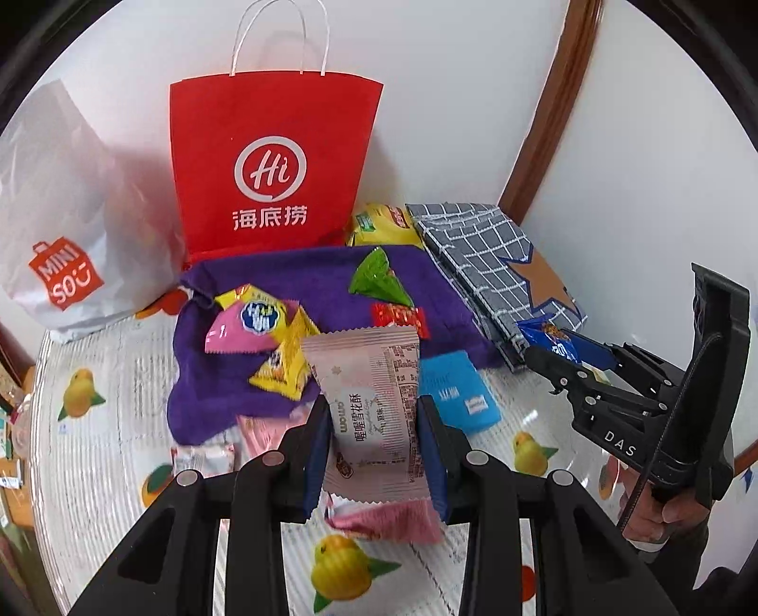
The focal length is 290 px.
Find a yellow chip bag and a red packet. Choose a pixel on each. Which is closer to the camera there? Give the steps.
Yellow chip bag: pixel (383, 227), depth: about 44.8 cm
Red packet: pixel (400, 317), depth: about 35.1 cm
Compare the depths: 35.1 < 44.8
Closer to the camera: red packet
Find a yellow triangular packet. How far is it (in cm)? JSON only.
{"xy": [284, 365], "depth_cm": 24.9}
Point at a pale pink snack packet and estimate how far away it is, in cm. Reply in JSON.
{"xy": [369, 407], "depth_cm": 11.0}
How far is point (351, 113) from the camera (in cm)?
25.3
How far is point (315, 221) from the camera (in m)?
0.36
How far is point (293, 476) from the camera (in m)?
0.07
